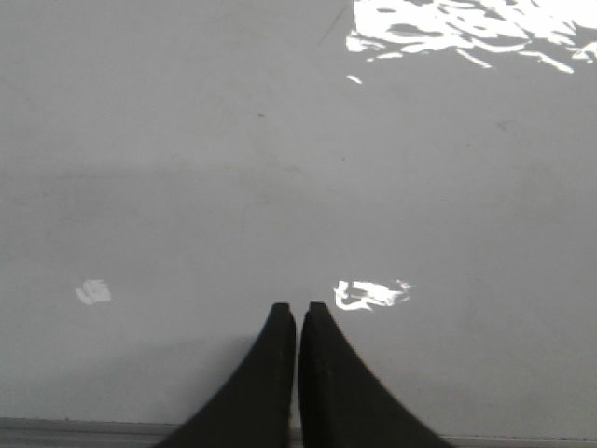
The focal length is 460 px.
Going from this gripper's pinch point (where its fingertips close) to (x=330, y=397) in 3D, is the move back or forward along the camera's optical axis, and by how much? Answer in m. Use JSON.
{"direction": "back", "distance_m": 0.042}

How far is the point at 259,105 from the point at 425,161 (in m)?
0.059

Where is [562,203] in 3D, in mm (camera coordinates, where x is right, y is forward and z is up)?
(85, 149, 1)

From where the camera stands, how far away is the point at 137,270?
151 millimetres

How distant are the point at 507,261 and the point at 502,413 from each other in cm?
4.6

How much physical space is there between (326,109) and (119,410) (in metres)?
0.116

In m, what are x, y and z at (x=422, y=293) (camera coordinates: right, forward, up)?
(0.039, 0.148, -0.028)

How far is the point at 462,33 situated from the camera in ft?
0.518

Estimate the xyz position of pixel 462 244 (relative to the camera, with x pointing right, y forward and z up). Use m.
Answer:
(0.053, 0.149, -0.013)

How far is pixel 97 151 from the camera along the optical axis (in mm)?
156

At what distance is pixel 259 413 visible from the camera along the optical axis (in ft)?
0.223

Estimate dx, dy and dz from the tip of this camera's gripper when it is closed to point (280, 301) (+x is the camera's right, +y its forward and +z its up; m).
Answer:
(-0.006, 0.033, 0.002)

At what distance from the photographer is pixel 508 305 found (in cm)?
14.6

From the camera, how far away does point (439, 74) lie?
6.16 inches

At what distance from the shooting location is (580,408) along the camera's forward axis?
0.142m

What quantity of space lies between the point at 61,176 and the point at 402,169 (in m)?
0.114

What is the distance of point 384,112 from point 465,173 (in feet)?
0.110

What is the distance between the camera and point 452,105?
0.155m

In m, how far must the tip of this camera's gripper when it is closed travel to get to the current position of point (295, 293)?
0.033

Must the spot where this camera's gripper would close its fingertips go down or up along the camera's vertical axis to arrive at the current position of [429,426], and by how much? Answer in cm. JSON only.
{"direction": "down", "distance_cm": 3.4}

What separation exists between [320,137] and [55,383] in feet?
0.377

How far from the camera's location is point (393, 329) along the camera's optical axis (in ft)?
0.481
